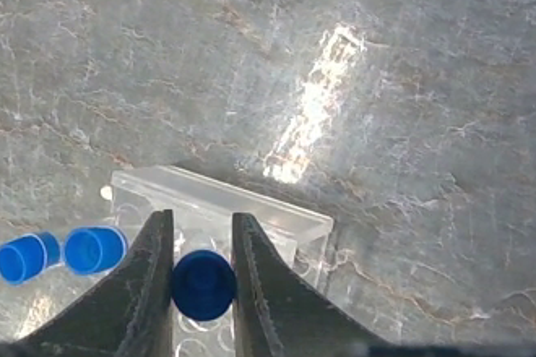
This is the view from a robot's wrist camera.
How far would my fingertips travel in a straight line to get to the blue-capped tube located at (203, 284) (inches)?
1.3 inches
